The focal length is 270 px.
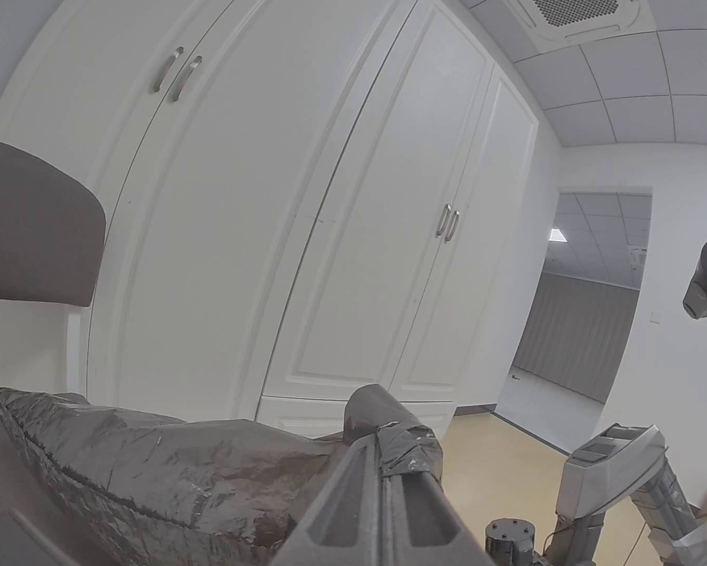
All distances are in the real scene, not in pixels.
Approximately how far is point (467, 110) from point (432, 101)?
165mm

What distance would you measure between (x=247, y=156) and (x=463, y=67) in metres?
0.78

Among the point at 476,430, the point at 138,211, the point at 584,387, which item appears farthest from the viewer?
the point at 584,387

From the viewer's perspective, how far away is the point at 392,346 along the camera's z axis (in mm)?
796

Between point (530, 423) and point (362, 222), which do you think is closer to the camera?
point (362, 222)

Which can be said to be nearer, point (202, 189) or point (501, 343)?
point (202, 189)

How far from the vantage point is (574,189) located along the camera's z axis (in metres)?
2.08

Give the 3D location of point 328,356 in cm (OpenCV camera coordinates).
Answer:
(-6.7, 19.1, 69.4)

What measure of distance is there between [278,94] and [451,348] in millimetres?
932

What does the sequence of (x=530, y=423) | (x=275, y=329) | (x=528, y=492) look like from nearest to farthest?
(x=275, y=329) → (x=528, y=492) → (x=530, y=423)

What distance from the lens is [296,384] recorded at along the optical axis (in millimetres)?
660

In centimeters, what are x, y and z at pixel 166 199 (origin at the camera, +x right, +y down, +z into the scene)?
(-36.3, -16.4, 46.1)

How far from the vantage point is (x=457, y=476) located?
1.13 metres

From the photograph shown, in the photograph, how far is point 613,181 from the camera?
170.8cm

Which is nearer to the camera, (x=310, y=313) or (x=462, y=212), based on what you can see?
(x=310, y=313)

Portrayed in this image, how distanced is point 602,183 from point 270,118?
2.80 meters

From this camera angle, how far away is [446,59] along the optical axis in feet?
2.31

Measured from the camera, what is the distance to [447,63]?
0.71 m

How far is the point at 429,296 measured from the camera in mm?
834

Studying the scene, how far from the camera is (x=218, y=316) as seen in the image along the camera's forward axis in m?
0.55

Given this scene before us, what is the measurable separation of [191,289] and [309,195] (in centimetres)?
32.2

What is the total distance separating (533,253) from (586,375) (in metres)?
4.05

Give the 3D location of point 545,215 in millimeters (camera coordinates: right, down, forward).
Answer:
(1826, -681, 2201)
